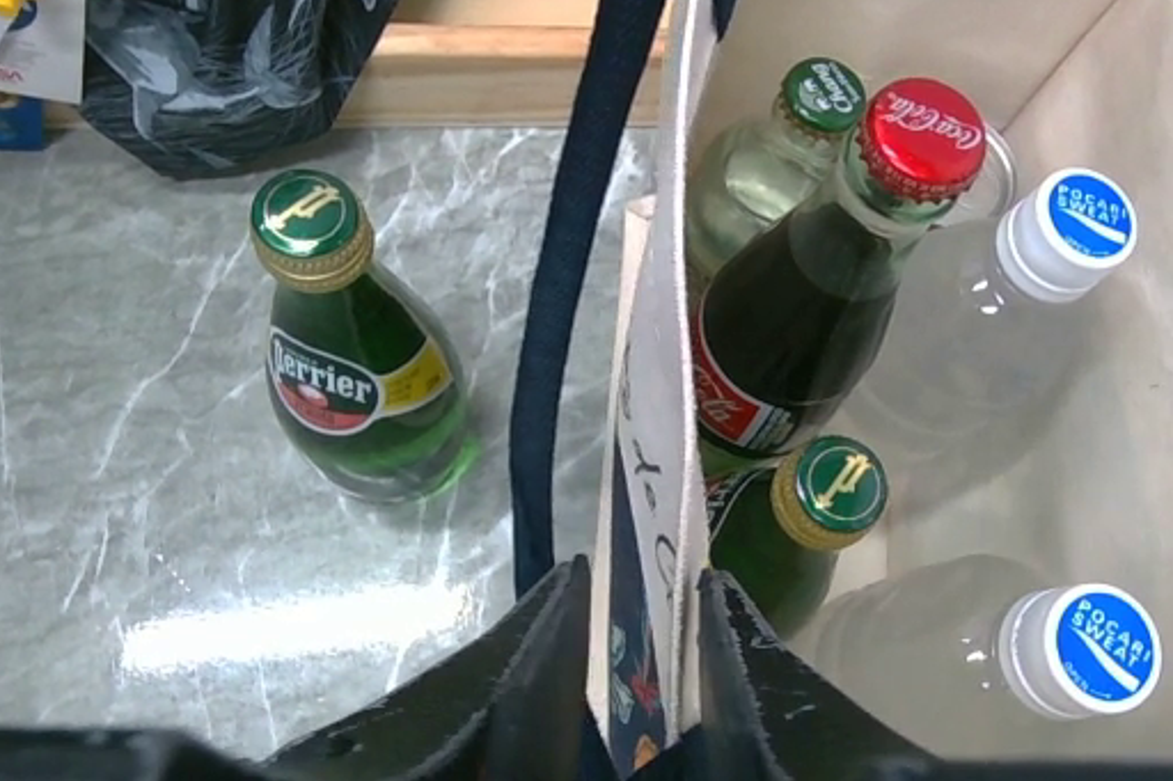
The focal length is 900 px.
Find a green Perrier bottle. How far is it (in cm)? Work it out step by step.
Position in the image: (360, 351)
Edges: (268, 388), (416, 296)
Size in the image = √((416 - 268)² + (388 - 296)²) = 174 px
Real size ≈ 5.5 cm
Distance from the camera = focal length × real size / size in the image = 900 × 5.5 / 174 = 28.4 cm
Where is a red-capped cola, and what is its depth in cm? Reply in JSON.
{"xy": [922, 133], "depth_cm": 18.4}
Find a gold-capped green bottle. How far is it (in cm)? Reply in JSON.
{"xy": [832, 495], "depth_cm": 22.1}
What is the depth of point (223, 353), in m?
0.390
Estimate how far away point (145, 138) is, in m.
0.372
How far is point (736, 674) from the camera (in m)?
0.097
